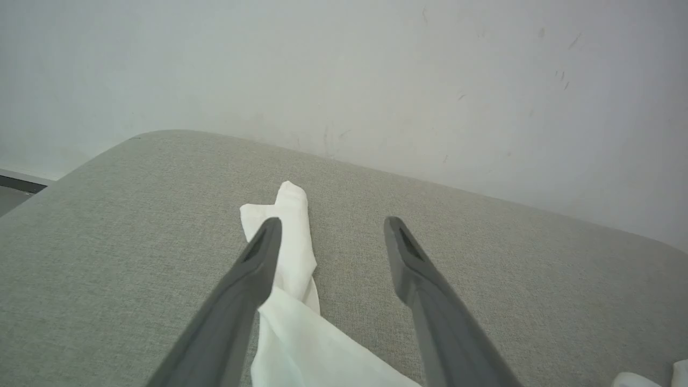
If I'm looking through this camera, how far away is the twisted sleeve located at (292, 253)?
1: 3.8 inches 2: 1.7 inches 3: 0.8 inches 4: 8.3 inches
4
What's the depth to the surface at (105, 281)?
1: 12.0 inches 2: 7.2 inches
2
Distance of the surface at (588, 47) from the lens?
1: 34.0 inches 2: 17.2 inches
2
